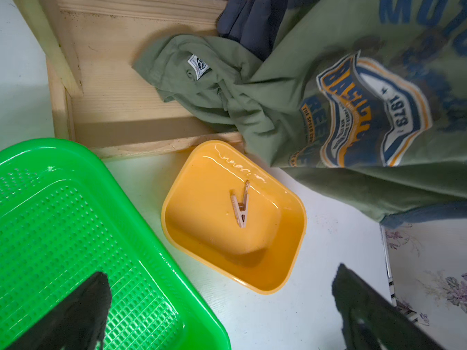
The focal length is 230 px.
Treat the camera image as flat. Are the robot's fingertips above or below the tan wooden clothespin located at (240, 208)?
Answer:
below
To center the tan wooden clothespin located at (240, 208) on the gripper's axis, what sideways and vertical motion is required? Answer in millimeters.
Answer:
right by 31 millimeters, then down by 197 millimeters
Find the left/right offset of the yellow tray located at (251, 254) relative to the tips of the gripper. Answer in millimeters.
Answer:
right by 53 millimeters
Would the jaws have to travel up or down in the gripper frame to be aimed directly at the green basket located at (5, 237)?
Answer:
down
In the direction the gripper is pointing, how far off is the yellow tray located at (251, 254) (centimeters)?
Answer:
24.4 centimeters
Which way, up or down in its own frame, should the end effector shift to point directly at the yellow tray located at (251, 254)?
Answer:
down
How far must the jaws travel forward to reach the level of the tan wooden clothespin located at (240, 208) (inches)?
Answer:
11.1 inches
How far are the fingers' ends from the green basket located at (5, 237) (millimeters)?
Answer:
351 millimeters
